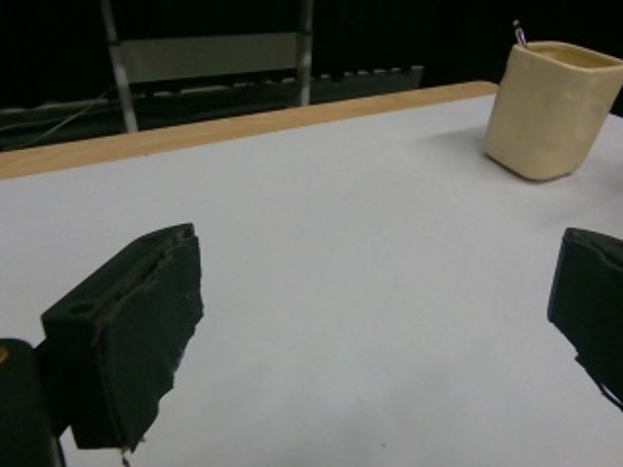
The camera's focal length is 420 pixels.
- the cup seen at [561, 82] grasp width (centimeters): 10
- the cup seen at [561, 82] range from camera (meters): 0.35
